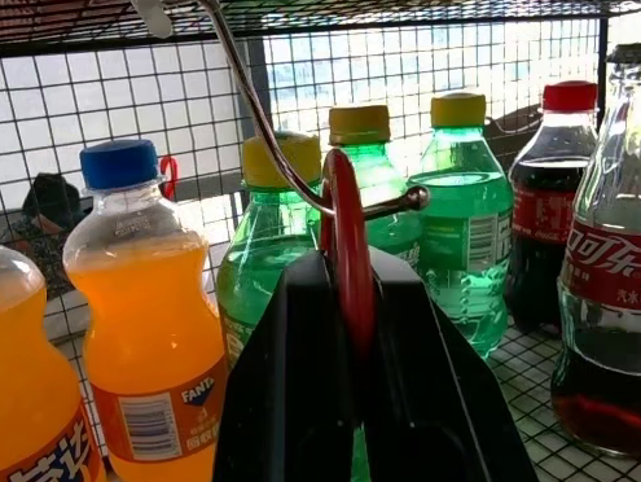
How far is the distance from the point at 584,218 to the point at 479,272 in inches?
2.56

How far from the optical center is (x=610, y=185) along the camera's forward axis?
23.3cm

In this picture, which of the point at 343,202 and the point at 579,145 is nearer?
the point at 343,202

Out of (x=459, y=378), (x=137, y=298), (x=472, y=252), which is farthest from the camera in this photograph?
(x=472, y=252)

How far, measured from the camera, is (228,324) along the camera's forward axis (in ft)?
0.644

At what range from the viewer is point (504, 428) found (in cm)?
6.2

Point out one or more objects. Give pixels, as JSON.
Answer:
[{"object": "metal hook", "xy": [247, 88]}]

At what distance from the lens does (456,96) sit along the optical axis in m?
0.286

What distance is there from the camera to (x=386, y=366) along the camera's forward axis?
2.53 inches

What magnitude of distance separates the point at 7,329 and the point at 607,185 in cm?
24.9

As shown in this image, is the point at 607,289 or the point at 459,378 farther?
the point at 607,289

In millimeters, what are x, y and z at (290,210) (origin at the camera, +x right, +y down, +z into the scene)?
(-11, -12, 195)

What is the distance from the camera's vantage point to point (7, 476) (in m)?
0.173

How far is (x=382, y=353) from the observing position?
0.217 feet

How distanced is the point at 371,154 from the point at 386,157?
0.014 meters

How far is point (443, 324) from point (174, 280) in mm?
151

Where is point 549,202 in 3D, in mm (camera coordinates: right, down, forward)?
(139, -23, 318)

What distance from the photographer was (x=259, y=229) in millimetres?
195
